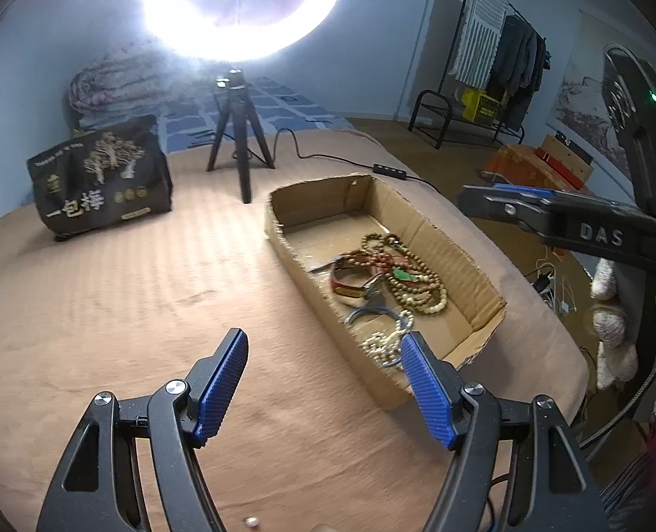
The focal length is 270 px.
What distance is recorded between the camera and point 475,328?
28.1 cm

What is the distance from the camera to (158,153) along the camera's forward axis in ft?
0.937

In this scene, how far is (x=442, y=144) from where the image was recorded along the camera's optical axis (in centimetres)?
176.2

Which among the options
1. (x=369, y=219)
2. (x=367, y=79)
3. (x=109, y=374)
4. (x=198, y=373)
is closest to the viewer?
(x=198, y=373)

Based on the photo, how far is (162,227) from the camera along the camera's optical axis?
0.321 meters

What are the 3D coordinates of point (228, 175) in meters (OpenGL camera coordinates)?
(-0.173, 0.158, -0.430)

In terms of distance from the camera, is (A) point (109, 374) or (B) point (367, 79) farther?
(B) point (367, 79)

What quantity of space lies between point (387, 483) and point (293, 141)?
2.035 ft

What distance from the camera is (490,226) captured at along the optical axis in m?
1.097

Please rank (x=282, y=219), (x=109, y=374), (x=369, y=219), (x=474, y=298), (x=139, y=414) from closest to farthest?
1. (x=139, y=414)
2. (x=109, y=374)
3. (x=474, y=298)
4. (x=282, y=219)
5. (x=369, y=219)

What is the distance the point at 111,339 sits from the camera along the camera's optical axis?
0.205 metres

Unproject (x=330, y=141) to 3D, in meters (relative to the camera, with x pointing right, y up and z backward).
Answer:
(0.007, 0.297, -0.592)

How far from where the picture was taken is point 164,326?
0.231 m

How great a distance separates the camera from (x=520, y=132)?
2.112 m

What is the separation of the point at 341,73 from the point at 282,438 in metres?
1.960

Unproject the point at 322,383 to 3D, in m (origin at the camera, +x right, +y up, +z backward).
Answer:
(-0.005, -0.106, -0.226)

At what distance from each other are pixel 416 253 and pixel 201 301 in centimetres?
26.7

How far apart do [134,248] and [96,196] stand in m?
0.109

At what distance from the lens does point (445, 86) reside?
1725 mm

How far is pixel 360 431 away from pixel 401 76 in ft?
7.387

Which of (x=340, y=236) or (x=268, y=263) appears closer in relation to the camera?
(x=268, y=263)

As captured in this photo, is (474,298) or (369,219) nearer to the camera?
(474,298)

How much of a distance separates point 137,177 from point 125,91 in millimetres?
817
